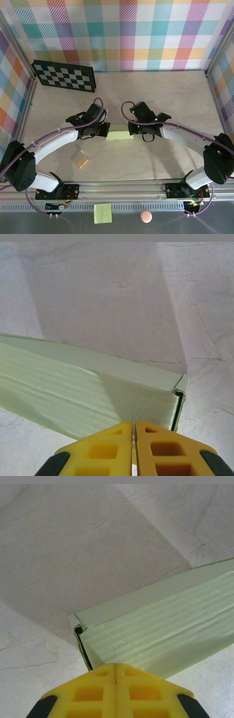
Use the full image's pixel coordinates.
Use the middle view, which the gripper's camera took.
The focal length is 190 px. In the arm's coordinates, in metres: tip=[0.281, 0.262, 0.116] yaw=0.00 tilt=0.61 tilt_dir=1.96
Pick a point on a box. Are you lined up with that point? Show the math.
Box: pixel (65, 383)
Where the gripper would land, going straight down: (160, 404)
Offset right in the image ~ -0.041 m
Offset up in the image ~ 0.023 m
Image right, in the arm's axes = (cos(yaw), sin(yaw)) = (cos(0.00), sin(0.00)) = (1.000, 0.000)
Image up, in the arm's axes = (-sin(yaw), cos(yaw)) = (0.000, 1.000)
Move = offset right * image right + offset up * image up = -0.041 * (1.000, 0.000) + 0.023 * (0.000, 1.000) = (-0.041, 0.023) m
New position = tip + move = (0.281, 0.262) + (-0.041, 0.023) = (0.240, 0.285) m
Distance to move = sqrt((-0.041)**2 + 0.023**2) = 0.047 m
Lined up (within 0.02 m)? 0.047 >= 0.02, so no
